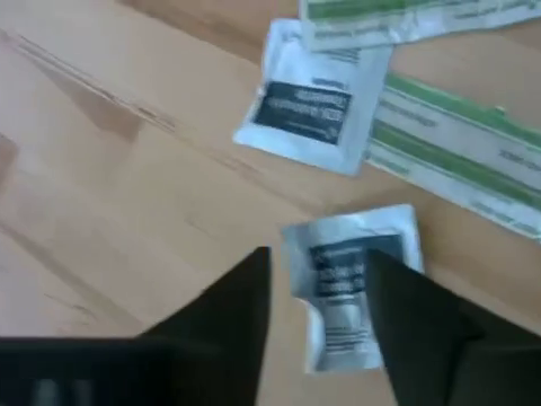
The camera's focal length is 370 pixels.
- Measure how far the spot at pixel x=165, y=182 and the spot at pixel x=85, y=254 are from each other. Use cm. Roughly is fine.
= 5
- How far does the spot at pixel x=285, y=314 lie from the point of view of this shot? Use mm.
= 142
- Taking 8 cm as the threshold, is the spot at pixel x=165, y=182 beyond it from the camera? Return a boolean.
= true
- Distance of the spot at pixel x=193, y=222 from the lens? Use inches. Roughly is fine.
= 6
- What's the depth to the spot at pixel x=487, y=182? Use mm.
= 120
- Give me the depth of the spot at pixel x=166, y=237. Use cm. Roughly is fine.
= 16
